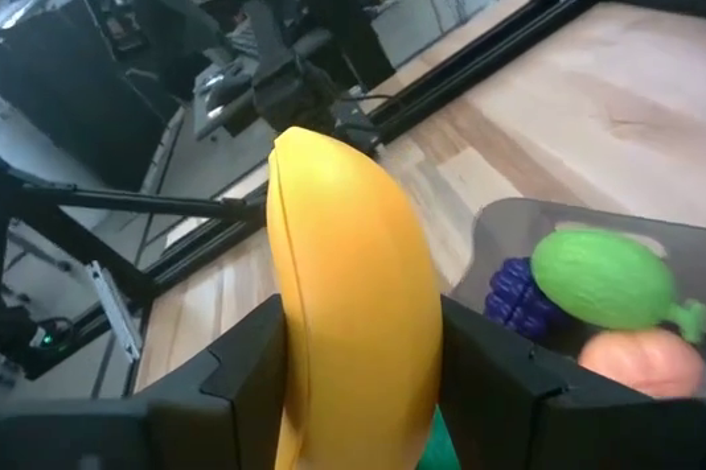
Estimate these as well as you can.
jaw tips to the orange pumpkin forward along the gripper's pointing direction: 7.5 cm
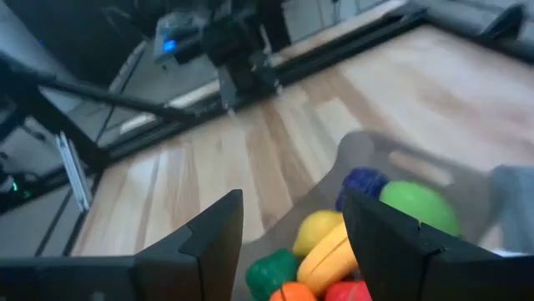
jaw tips to the orange pumpkin forward along the gripper's pointing direction: 6.3 cm
